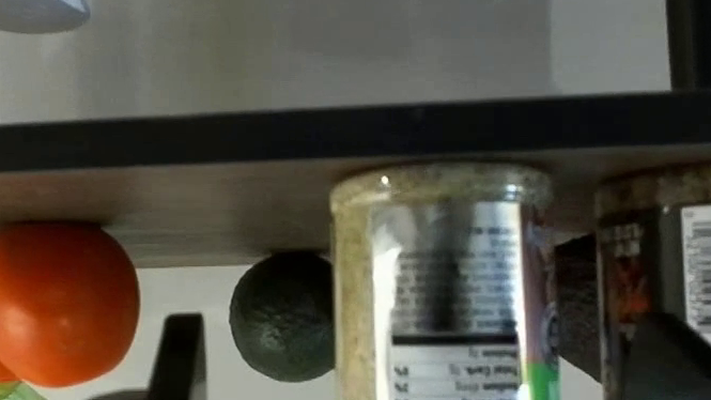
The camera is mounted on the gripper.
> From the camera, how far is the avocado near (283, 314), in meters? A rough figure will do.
0.37 meters
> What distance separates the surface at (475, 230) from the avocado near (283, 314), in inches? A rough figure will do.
8 inches
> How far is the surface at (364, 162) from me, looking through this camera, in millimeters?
182 millimeters
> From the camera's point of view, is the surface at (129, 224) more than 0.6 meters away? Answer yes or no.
no
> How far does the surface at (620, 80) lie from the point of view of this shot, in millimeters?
597 millimeters
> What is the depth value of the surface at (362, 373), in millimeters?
180 millimeters
